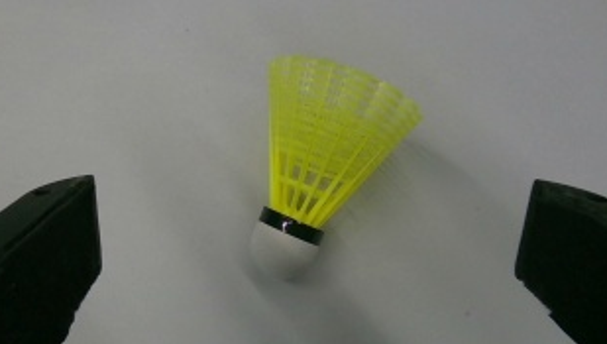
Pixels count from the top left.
camera to the surface at x=384, y=242 distance pls
Options: 18.7 centimeters | 11.0 centimeters
Answer: 18.7 centimeters
camera to the yellow shuttlecock seen at x=331, y=152 distance pls
Options: 22.9 centimeters | 15.7 centimeters | 10.7 centimeters
Answer: 15.7 centimeters
camera to the surface at x=16, y=89 distance pls
Options: 94.7 centimeters | 43.9 centimeters | 20.3 centimeters
Answer: 20.3 centimeters
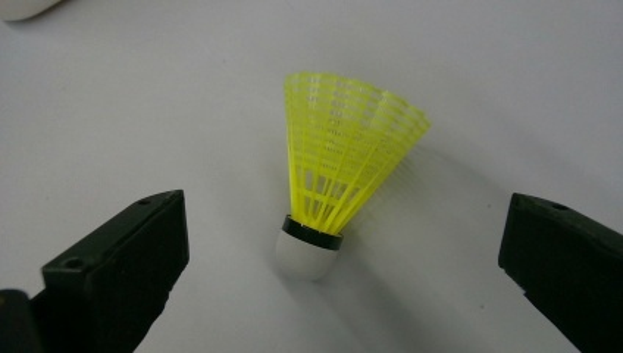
camera to the shuttlecock seen at x=334, y=191 distance pls
Options: 12.7 centimeters | 24.5 centimeters
Answer: 12.7 centimeters
camera to the surface at x=412, y=63 distance pls
Options: 18.2 centimeters | 8.9 centimeters | 37.2 centimeters | 76.3 centimeters
Answer: 18.2 centimeters
camera to the surface at x=22, y=247 distance pls
Options: 33.1 centimeters | 16.8 centimeters | 8.5 centimeters | 65.5 centimeters
Answer: 16.8 centimeters
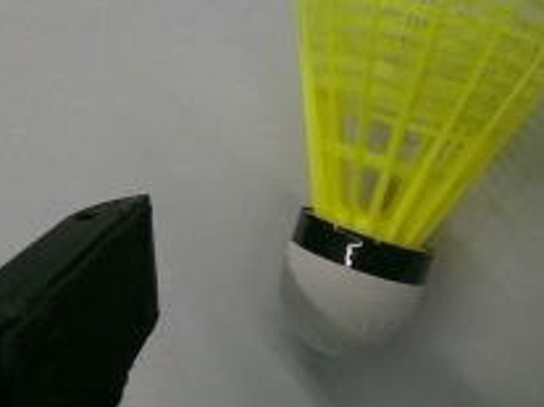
camera to the surface at x=67, y=245 distance pls
Options: 32.8 centimeters | 15.8 centimeters | 7.6 centimeters
Answer: 7.6 centimeters
camera to the surface at x=332, y=122 distance pls
Options: 9.6 centimeters | 18.9 centimeters
Answer: 9.6 centimeters
camera to the yellow shuttlecock seen at x=413, y=111 distance pls
Options: 13.3 centimeters | 29.4 centimeters | 9.0 centimeters | 19.8 centimeters
Answer: 9.0 centimeters
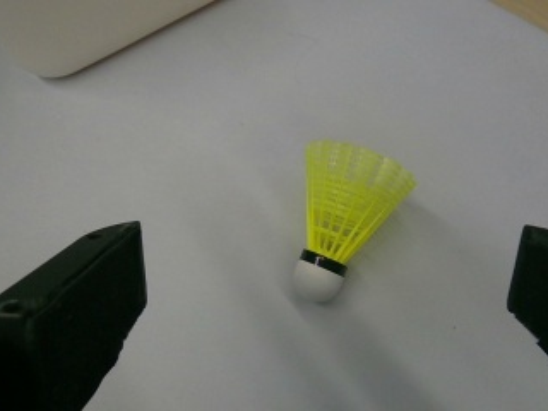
camera to the shuttlecock seen at x=350, y=209 distance pls
Options: 18.9 centimeters | 9.5 centimeters
Answer: 18.9 centimeters
camera to the surface at x=108, y=19 distance pls
Options: 53.2 centimeters | 27.9 centimeters | 101.3 centimeters
Answer: 27.9 centimeters
camera to the surface at x=360, y=115 distance pls
Options: 26.6 centimeters | 17.0 centimeters
Answer: 26.6 centimeters
